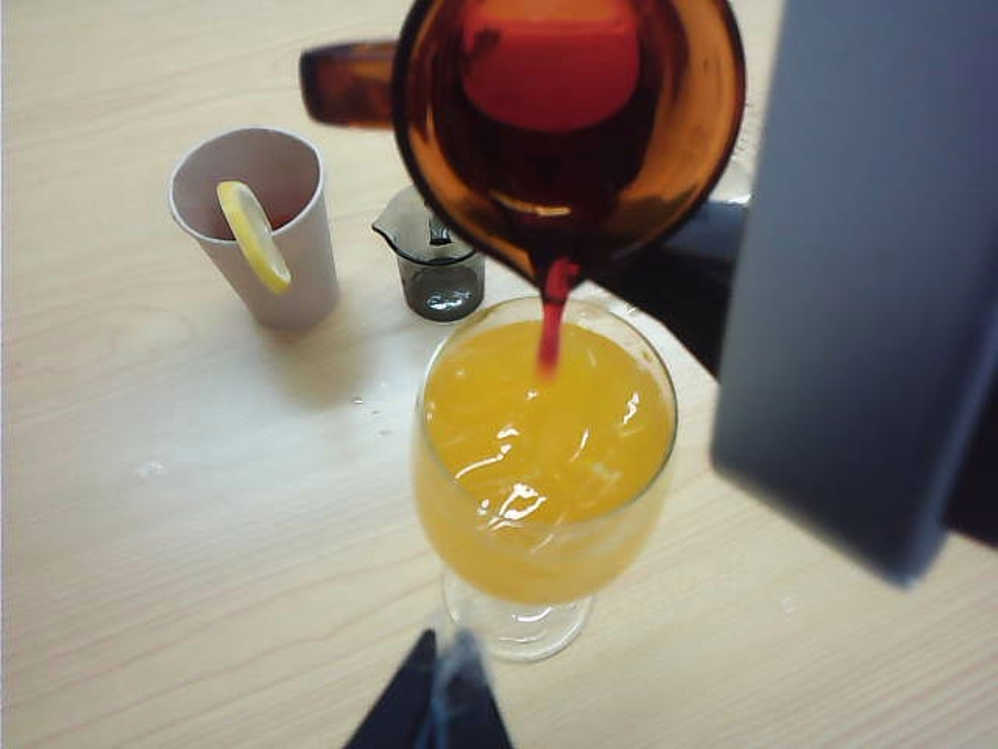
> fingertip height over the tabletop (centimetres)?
25.3 cm
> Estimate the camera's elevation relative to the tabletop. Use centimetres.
35.5 cm
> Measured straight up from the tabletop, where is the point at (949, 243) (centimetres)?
31.7 cm
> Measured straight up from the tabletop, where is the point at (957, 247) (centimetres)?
31.7 cm
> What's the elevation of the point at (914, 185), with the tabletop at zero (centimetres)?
31.9 cm
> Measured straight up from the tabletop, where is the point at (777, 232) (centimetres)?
31.1 cm
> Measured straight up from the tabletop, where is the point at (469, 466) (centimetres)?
19.9 cm
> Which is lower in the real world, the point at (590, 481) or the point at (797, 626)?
the point at (797, 626)
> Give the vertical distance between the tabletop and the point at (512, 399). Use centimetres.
20.0 cm
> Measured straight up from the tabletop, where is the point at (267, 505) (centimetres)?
0.0 cm
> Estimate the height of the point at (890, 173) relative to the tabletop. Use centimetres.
31.9 cm
